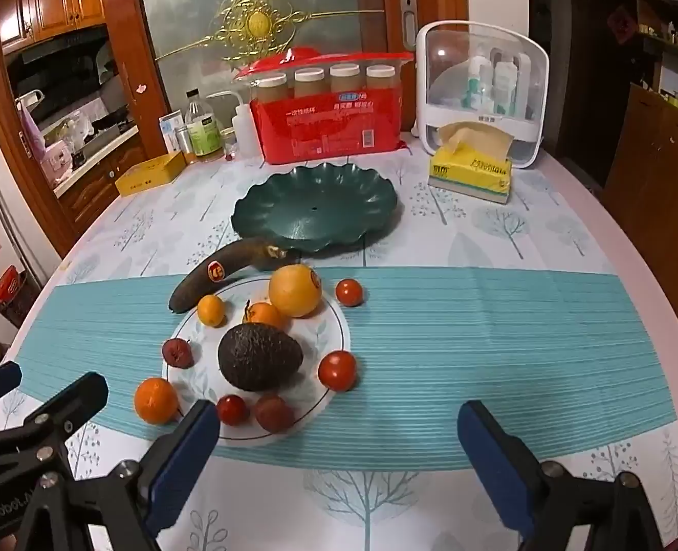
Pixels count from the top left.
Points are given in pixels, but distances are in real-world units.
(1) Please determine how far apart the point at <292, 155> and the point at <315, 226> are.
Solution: 10.1 inches
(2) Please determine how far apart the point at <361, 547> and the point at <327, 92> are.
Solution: 25.4 inches
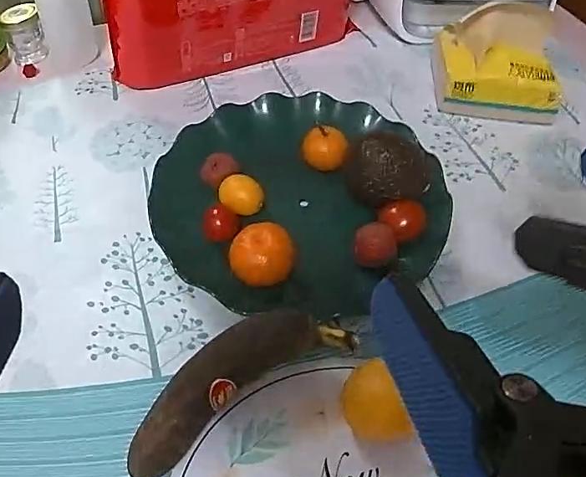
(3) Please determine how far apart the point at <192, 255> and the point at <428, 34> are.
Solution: 16.4 inches
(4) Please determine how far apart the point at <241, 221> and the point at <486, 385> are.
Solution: 12.9 inches
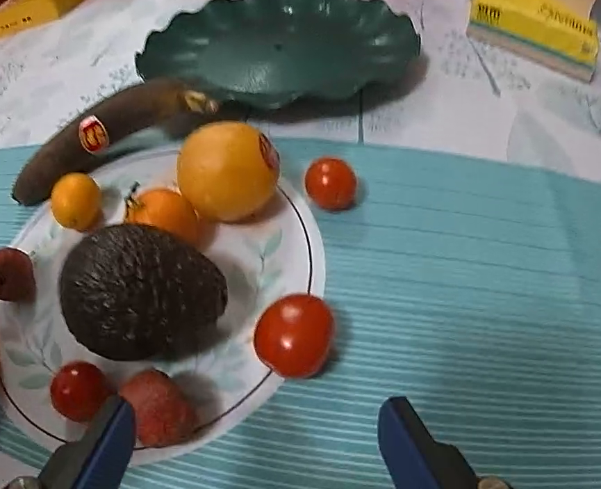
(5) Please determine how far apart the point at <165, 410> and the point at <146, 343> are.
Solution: 1.1 inches
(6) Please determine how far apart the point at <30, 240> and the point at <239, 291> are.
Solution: 5.9 inches
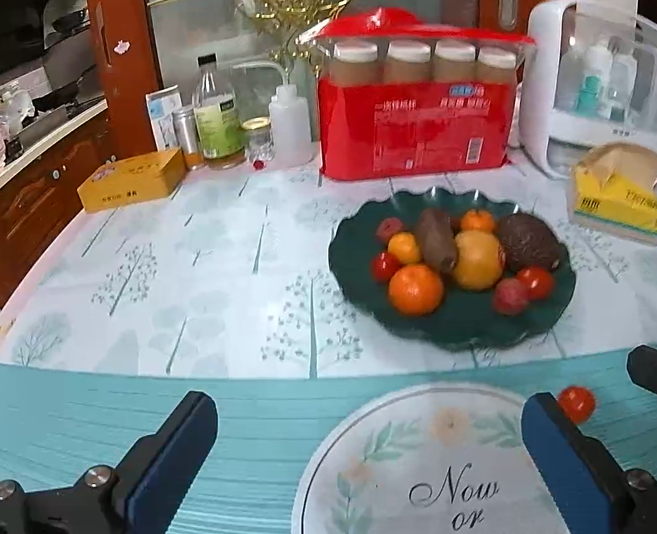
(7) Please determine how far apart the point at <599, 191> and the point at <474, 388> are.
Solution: 12.6 inches
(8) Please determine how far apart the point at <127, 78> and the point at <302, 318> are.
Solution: 24.2 inches
